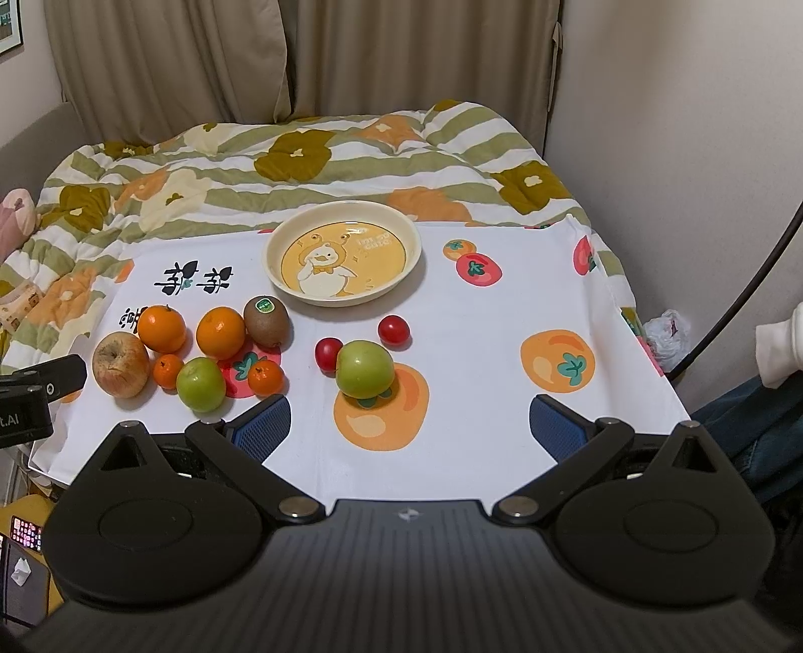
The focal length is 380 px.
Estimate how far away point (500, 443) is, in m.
0.324
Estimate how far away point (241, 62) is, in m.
1.037
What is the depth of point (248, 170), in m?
1.017
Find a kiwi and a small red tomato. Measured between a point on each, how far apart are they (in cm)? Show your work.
Kiwi: at (266, 316), depth ≈ 37.7 cm
Small red tomato: at (327, 347), depth ≈ 36.7 cm
Offset across the image ≈ 7.6 cm
Depth offset = 37.7 - 36.7 = 1.0 cm
Total distance = √(offset across the image² + depth offset²) = √(7.6² + 1.0²) = 7.7 cm
